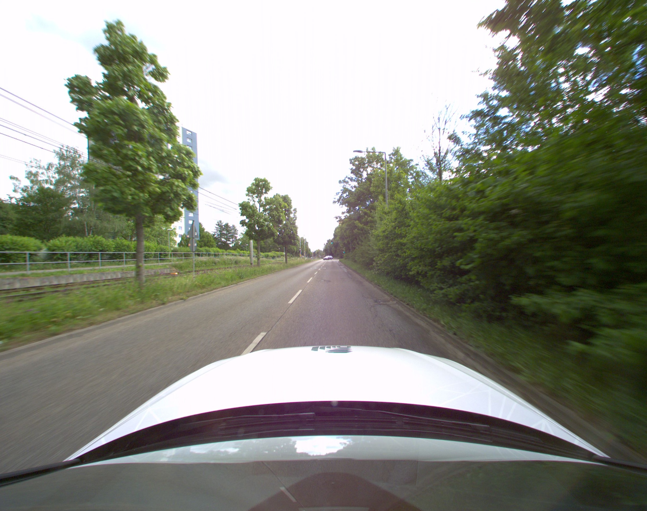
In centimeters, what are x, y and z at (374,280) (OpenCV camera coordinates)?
(237, 134, 1235)

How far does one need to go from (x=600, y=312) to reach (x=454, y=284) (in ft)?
11.0

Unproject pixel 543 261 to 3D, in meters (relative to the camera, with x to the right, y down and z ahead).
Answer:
(2.51, 0.08, 2.83)

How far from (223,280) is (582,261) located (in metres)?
13.0

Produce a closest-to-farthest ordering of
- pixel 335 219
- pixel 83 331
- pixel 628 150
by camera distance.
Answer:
pixel 628 150, pixel 83 331, pixel 335 219

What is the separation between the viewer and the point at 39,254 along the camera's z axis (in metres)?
16.3

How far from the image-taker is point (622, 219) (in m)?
2.65

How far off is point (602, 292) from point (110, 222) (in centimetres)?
5583

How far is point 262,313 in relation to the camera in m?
6.71

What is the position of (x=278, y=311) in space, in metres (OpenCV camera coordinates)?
(-1.39, 1.58, 6.76)

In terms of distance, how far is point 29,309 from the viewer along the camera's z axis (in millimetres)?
4764

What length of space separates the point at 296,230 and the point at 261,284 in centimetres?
2129

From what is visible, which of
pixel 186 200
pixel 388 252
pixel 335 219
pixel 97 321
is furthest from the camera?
pixel 335 219

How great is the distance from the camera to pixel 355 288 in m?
11.3

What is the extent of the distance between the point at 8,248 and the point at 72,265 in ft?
13.7

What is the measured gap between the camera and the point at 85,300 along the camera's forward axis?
229 inches

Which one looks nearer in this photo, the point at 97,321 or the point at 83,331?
the point at 83,331

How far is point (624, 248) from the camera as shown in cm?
237

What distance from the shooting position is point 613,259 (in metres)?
2.64

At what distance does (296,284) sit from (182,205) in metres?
6.37

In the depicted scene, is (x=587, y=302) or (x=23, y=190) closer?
(x=587, y=302)

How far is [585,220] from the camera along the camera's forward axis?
2.92m
